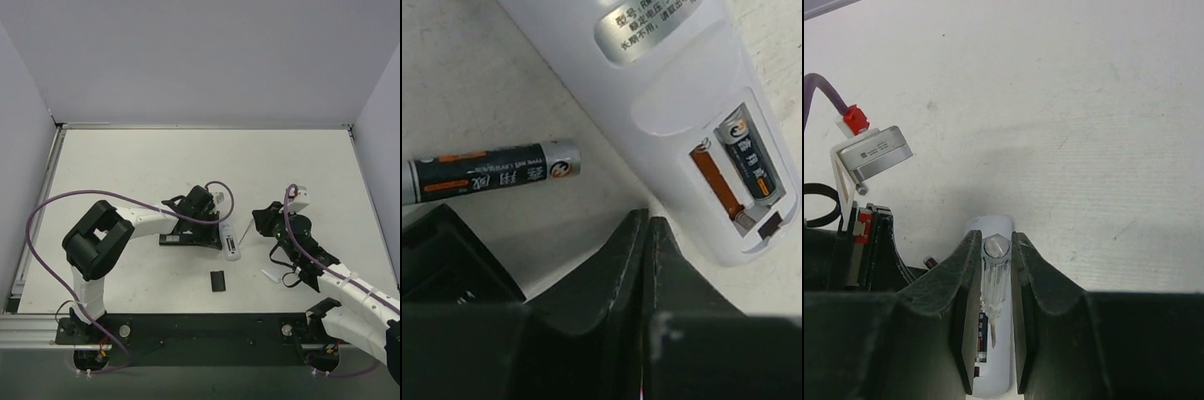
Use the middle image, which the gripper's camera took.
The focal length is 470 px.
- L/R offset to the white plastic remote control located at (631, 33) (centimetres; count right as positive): -0.2
